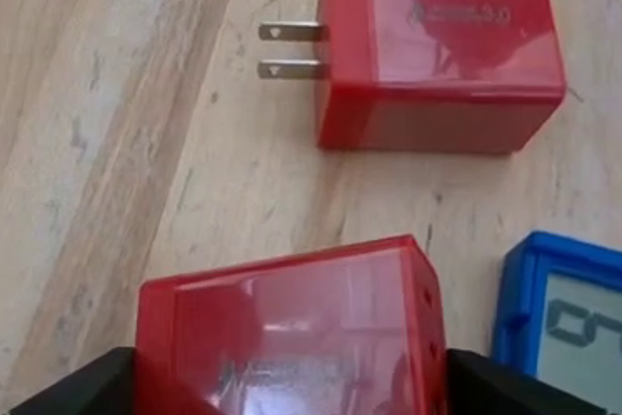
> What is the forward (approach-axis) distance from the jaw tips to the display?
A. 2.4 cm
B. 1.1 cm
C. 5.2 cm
B
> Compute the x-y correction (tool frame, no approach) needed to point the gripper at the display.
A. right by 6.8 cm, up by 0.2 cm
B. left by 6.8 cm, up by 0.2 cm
A
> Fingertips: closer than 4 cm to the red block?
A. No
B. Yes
B
